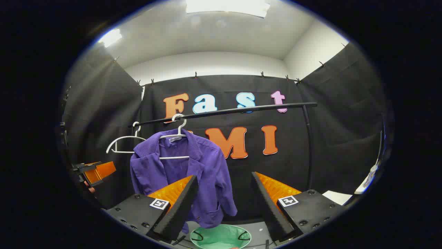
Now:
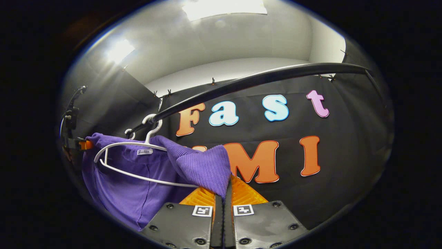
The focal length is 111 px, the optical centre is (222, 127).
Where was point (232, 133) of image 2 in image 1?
[212, 120]
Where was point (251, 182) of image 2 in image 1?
[228, 158]
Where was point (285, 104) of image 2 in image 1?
[253, 100]
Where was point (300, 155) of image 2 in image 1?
[262, 139]
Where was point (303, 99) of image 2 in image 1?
[268, 97]
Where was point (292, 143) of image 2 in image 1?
[256, 129]
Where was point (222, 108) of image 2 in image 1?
[204, 99]
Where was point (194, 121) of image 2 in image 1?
[179, 110]
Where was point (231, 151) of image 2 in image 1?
[212, 133]
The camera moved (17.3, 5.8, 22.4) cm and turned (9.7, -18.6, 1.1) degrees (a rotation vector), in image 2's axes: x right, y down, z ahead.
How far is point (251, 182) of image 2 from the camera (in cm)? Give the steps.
Same point in image 1: (228, 158)
Lens distortion: too large to triangulate
Estimated depth ≈ 63.8 cm
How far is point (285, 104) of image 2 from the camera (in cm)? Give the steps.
Same point in image 1: (253, 100)
Lens distortion: too large to triangulate
Estimated depth ≈ 76.1 cm
